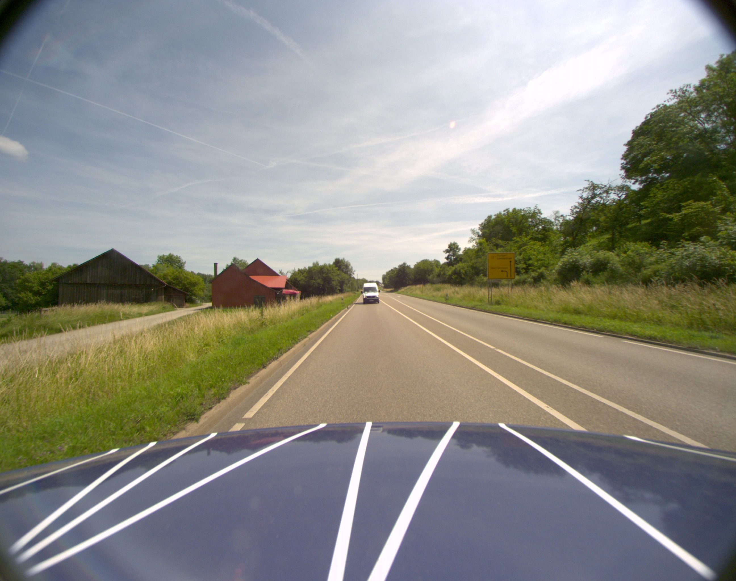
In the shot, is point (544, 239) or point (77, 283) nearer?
point (77, 283)

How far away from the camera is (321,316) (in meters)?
14.4

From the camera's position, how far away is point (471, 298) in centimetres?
2621

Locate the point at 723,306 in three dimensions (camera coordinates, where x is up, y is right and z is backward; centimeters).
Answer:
(-40, 1080, -788)

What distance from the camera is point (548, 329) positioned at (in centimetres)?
984

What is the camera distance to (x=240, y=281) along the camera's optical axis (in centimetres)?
3868

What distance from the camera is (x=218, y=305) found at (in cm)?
3843

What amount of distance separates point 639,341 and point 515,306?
1020 centimetres

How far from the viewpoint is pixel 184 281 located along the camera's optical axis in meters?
51.4

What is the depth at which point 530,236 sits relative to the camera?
4537 cm

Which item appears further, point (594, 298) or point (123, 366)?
point (594, 298)

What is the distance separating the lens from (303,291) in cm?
6028

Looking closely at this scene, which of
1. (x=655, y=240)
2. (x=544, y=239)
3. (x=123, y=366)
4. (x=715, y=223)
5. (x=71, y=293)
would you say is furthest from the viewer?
(x=544, y=239)

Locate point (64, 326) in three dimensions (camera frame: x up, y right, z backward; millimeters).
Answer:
(-2020, -18544, -15710)

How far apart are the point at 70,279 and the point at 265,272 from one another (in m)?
25.8

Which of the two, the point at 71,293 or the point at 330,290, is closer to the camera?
the point at 71,293

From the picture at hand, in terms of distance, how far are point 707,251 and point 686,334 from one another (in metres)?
15.0

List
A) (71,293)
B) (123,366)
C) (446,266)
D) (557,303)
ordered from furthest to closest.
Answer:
(446,266), (71,293), (557,303), (123,366)

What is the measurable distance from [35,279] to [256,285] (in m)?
28.3

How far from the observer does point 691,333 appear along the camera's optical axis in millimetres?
7440

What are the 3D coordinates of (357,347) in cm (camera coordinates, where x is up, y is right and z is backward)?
(-161, -36, -774)

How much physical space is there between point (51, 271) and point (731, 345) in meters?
61.8

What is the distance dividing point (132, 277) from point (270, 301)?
2017cm
